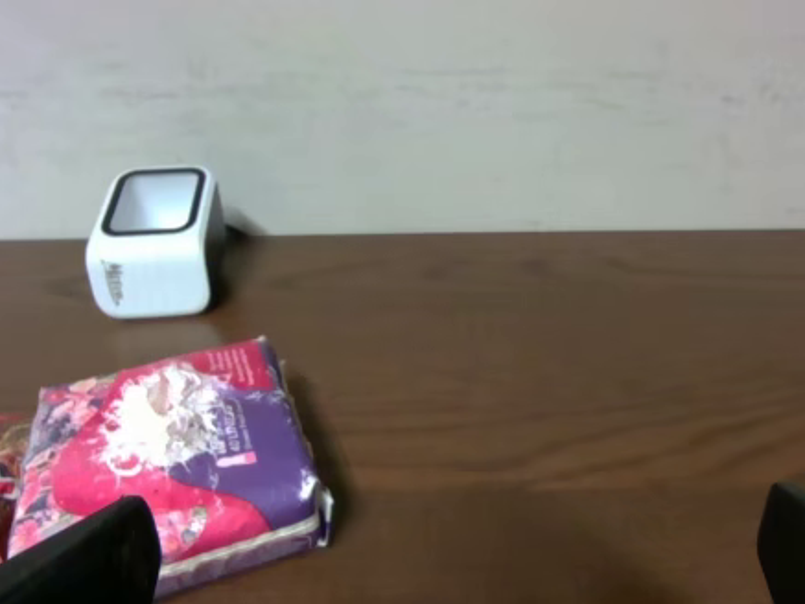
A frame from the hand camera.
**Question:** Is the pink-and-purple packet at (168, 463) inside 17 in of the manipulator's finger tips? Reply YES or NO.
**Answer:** YES.

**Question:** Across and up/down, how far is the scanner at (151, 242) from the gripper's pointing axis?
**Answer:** 8.9 in to the left, 2.2 in down.

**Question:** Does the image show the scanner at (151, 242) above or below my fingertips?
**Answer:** Above.

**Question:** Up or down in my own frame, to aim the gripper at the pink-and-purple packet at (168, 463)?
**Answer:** Down.

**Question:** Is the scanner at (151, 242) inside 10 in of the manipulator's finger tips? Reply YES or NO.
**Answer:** NO.

